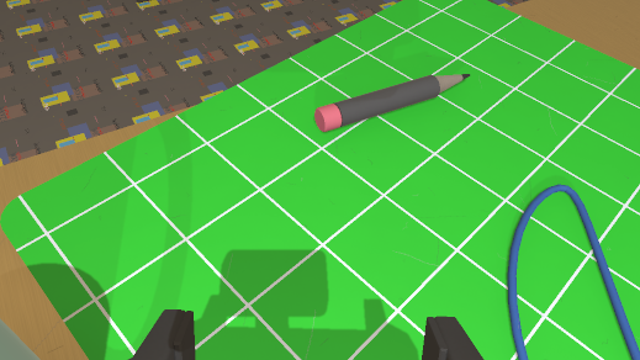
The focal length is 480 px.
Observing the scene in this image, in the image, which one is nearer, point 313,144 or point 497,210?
point 497,210

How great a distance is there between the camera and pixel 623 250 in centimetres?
27.1

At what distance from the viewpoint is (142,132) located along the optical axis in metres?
0.306

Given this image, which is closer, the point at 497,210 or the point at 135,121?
the point at 497,210

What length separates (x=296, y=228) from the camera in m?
0.265

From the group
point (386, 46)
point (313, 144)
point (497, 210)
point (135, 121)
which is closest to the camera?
point (497, 210)

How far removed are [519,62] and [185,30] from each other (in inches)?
64.84

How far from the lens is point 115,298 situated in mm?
230

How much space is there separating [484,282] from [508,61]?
0.214 m

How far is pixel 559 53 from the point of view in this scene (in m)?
0.400

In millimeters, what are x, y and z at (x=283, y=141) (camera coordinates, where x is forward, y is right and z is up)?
(309, -24, 25)

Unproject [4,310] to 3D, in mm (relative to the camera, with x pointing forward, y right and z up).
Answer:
(222, -149, -61)

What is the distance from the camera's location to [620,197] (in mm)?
298

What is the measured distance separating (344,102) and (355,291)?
0.422ft

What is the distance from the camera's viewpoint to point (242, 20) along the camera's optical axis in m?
1.883

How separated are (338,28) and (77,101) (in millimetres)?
997

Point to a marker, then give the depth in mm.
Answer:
(382,100), 321 mm

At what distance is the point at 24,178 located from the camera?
274 millimetres
